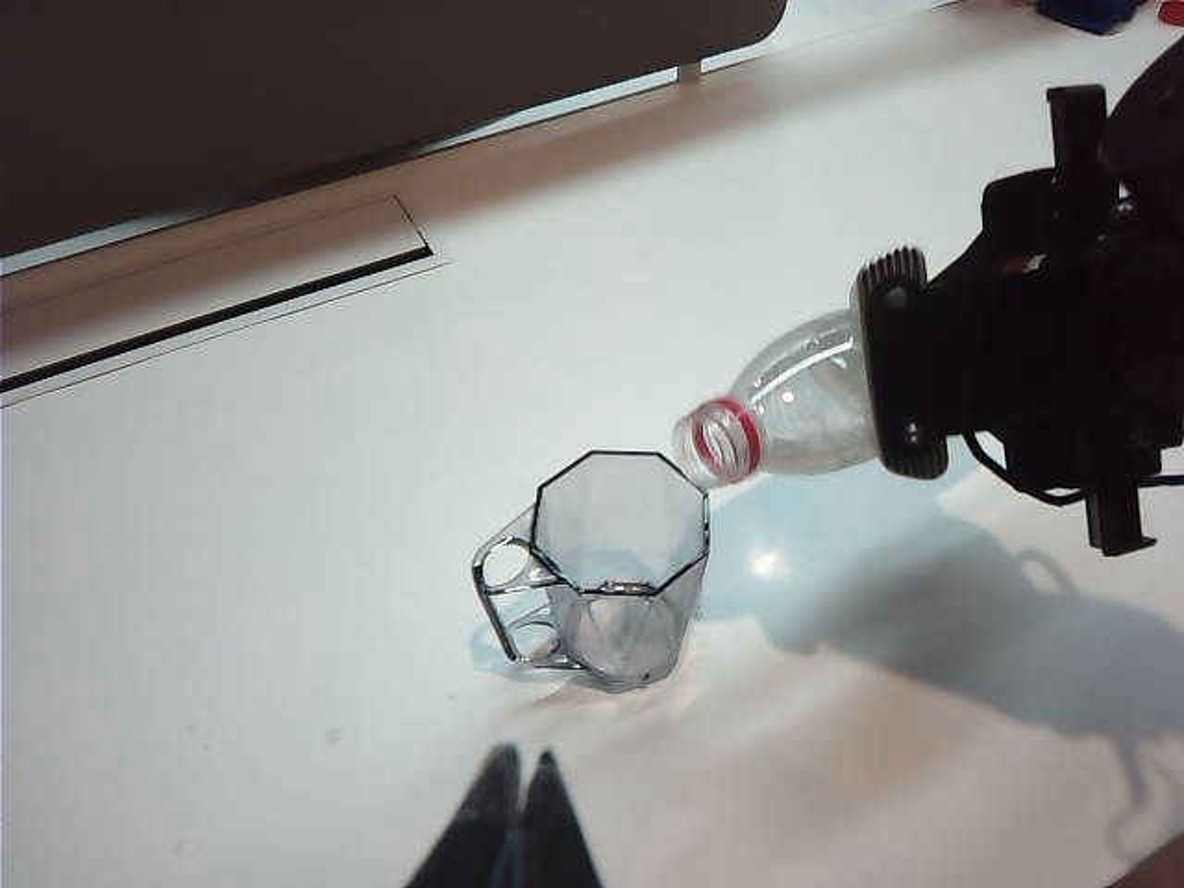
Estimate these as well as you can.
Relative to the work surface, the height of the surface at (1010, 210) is 221 mm.
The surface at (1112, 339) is 206 mm above the work surface.
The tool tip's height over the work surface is 308 mm.
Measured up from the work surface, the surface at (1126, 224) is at 237 mm.
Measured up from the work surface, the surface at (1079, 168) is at 237 mm.
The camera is 404 mm above the work surface.
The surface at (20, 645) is 0 mm above the work surface.
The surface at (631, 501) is 73 mm above the work surface.
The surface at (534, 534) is 100 mm above the work surface.
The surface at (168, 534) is 0 mm above the work surface.
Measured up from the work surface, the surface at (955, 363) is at 196 mm.
